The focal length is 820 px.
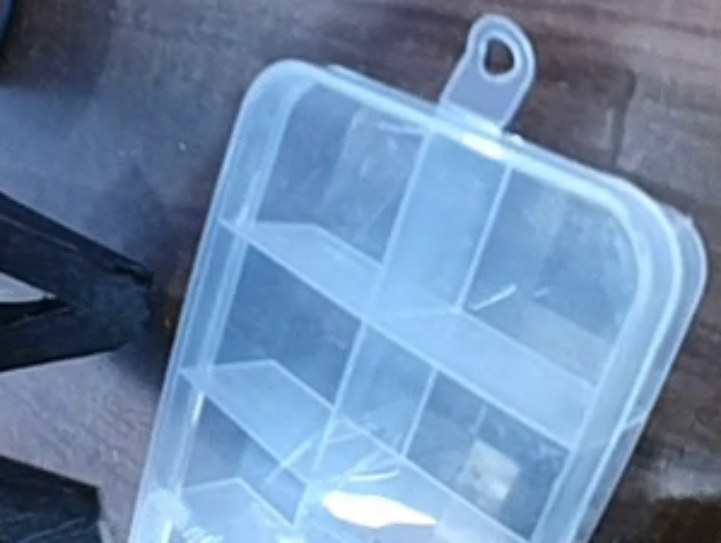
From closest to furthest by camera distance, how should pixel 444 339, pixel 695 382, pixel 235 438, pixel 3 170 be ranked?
pixel 695 382, pixel 444 339, pixel 235 438, pixel 3 170

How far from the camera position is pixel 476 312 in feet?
0.361

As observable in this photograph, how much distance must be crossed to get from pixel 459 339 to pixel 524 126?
30mm

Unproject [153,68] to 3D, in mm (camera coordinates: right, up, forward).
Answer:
(-44, 42, 166)

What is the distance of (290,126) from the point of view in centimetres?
12.2

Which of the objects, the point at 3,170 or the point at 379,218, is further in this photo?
the point at 3,170

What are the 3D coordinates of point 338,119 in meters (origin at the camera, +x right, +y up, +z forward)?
(-0.003, 0.023, 0.121)

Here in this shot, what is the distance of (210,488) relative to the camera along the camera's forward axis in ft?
0.468

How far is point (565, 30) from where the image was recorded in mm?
103

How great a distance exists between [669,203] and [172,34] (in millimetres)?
110

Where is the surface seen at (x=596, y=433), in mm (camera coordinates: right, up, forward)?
(28, -20, 97)

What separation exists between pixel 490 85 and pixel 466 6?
13mm

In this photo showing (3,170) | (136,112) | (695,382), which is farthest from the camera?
(3,170)

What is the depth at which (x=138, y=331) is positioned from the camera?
166 millimetres

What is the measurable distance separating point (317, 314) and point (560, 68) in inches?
2.07

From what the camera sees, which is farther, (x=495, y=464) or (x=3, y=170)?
(x=3, y=170)

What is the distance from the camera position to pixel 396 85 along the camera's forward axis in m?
0.122

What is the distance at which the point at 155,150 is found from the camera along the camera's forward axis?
165 mm

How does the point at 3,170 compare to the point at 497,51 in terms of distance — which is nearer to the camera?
the point at 497,51

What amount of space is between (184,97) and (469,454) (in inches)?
3.58

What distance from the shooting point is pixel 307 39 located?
0.135 meters

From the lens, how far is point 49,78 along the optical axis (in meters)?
0.199

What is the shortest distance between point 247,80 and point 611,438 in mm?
90
